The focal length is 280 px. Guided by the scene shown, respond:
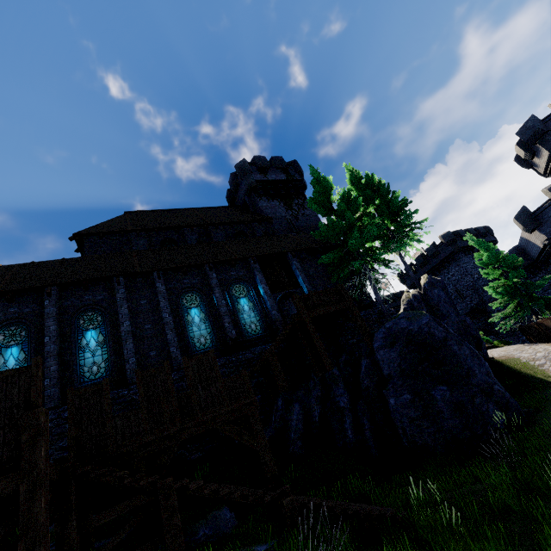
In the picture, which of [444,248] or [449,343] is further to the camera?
[444,248]

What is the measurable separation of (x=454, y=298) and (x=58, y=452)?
46.1 m

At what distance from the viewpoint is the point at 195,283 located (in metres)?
16.7

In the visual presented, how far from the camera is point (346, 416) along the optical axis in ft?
42.4

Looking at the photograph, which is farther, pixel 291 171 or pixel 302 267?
pixel 291 171

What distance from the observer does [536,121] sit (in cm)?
2358

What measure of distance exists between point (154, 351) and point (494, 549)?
531 inches

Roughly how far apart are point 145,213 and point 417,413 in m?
25.8

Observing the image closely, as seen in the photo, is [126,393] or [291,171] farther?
[291,171]

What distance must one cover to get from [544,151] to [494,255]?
1013cm

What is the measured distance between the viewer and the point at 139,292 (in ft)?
50.5

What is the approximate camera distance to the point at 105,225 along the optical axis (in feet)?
69.4

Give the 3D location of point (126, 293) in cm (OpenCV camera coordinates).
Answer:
(-822, 97, 1516)

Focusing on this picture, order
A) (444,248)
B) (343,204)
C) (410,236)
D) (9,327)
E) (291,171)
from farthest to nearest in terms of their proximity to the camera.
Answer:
1. (444,248)
2. (291,171)
3. (410,236)
4. (343,204)
5. (9,327)

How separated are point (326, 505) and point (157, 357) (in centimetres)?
987

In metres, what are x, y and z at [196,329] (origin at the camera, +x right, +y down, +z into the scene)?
(-4.36, 2.98, 15.23)

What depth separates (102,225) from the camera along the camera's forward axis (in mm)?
21344

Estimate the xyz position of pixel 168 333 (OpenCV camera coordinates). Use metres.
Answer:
(-5.51, 2.99, 14.16)

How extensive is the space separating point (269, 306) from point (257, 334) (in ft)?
6.06

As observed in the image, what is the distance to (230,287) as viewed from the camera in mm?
17391

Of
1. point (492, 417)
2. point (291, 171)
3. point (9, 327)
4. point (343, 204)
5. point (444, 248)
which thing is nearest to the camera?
point (492, 417)

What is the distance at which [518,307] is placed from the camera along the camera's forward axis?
23.8 m

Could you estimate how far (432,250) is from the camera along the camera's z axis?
1628 inches
